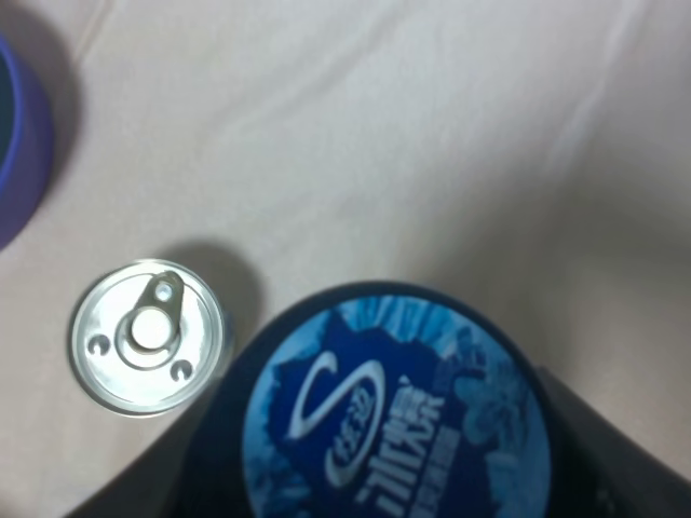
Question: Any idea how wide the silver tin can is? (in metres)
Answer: About 0.067m.

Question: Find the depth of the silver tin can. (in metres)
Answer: About 0.280m.

